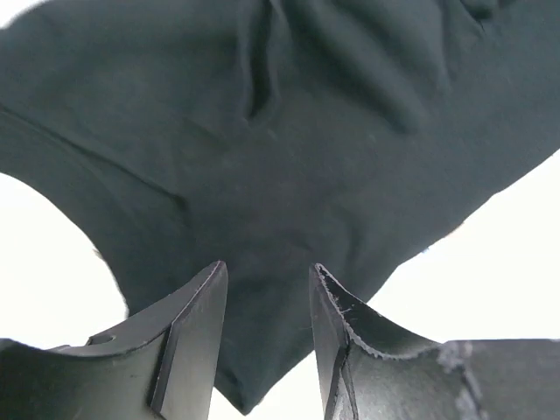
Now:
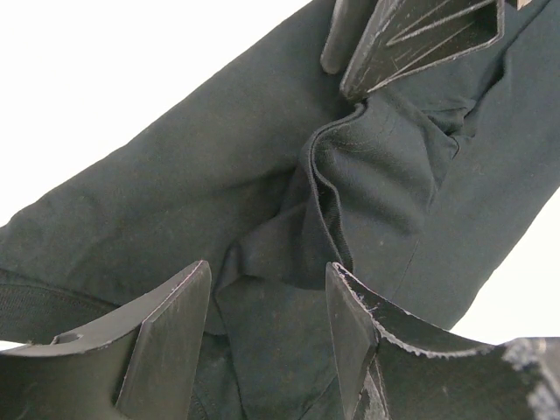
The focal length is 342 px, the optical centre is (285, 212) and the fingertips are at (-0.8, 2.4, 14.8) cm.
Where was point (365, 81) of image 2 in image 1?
out of view
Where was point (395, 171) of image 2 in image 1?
[396, 45]
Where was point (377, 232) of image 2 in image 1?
[368, 123]
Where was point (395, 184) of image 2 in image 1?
[394, 63]
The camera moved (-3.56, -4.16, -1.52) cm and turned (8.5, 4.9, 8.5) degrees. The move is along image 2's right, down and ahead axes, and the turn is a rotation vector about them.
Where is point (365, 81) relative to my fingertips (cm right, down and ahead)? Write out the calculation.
In image 1: out of view, so can't triangulate
Estimated depth ≈ 18.6 cm
Right of the camera = (x - centre x) * depth / focal length = (365 - 285) * 18.6 / 342 = 4.4 cm
Down from the camera = (y - centre y) * depth / focal length = (81 - 212) * 18.6 / 342 = -7.1 cm
From the fingertips = (right, down, depth) - fingertips = (4.4, -7.1, 18.6) - (-0.8, 2.4, 14.8) = (5.2, -9.5, 3.8) cm
Between the fingers? no
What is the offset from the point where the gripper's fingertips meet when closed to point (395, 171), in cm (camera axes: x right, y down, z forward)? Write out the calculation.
In image 1: (396, 45)
Lens distortion: small
Corrected for the turn = (396, 45) rotated by (-8.5, -4.9, -8.5) degrees = (339, 95)
Shift in y = 95 - 171 = -76 px
Pixels from centre = 95 - 212 = -117 px
Depth = (focal length * move down - pixels from centre * move ahead) / shift = (342 * (-4.16) - (-117) * (-1.52)) / (-76) = (-1422.72 - 177.84) / (-76) = -1600.56 / (-76) = 21.1 cm
Right of the camera = (x - centre x) * depth / focal length = (395 - 285) * 21.1 / 342 = 6.8 cm
Down from the camera = (y - centre y) * depth / focal length = (171 - 212) * 21.1 / 342 = -2.5 cm
From the fingertips = (right, down, depth) - fingertips = (6.8, -2.5, 21.1) - (-0.8, 2.4, 14.8) = (7.6, -4.9, 6.3) cm
Between the fingers? no
